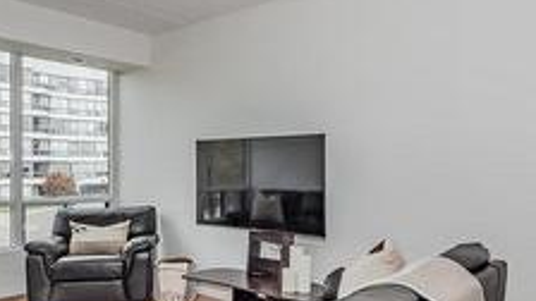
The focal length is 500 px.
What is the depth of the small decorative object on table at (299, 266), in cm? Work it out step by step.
Edge pixels: (298, 243), (296, 295)
Real span ≈ 34.3 cm
Apparent span = sqrt((298 - 296)^2 + (295 - 243)^2) = 52 px
Depth = focal length * real span / apparent span = 500 * 34.3 / 52 = 329.8 cm
